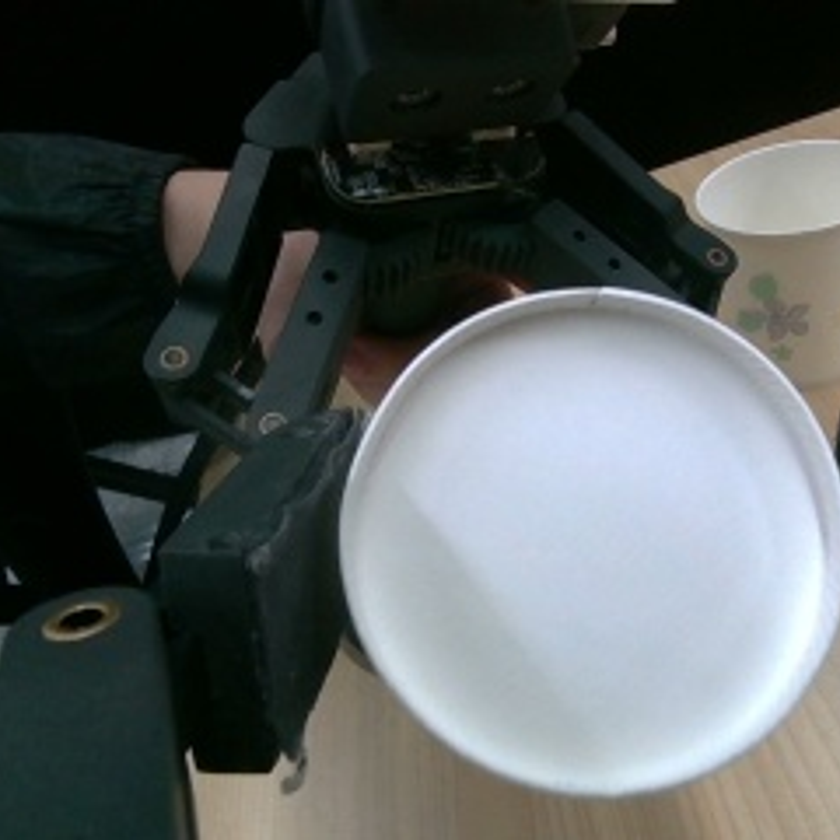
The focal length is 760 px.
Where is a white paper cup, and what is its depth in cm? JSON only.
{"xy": [593, 519], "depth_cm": 8.6}
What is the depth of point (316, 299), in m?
0.150
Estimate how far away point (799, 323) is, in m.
0.295
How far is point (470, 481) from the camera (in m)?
0.087
